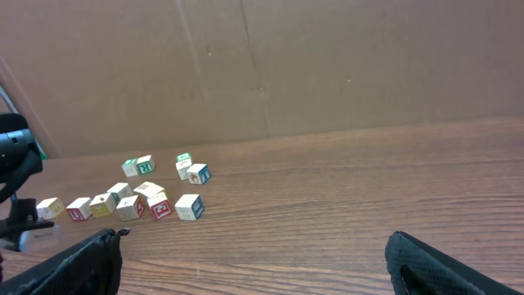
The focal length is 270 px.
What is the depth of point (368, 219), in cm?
34.7
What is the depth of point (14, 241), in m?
0.296
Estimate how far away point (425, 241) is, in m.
0.298
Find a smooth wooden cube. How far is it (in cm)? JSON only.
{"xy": [129, 208], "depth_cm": 45.0}
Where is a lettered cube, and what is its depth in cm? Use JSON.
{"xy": [199, 175], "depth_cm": 50.8}
